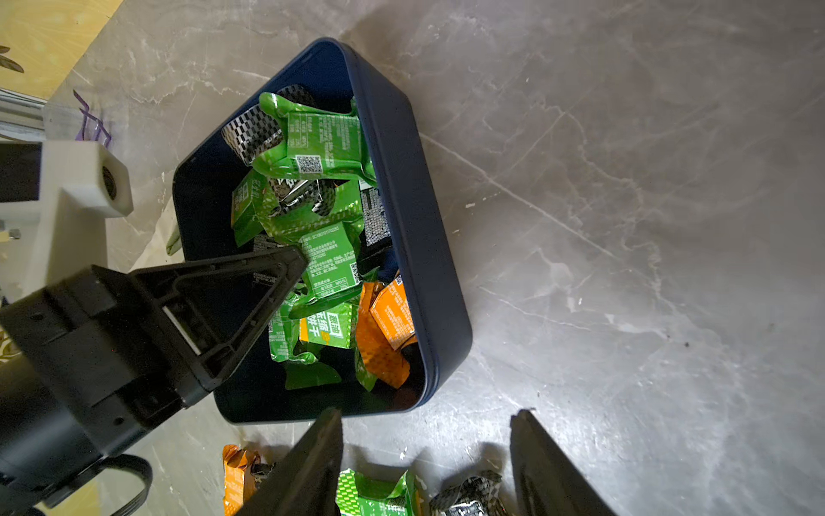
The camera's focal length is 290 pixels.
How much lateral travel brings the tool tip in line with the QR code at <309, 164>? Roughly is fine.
7 centimetres to the left
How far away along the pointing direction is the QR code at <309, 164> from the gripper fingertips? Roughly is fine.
12 centimetres
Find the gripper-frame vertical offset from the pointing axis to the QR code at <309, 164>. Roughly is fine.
6 centimetres up
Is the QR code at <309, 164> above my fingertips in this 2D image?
yes
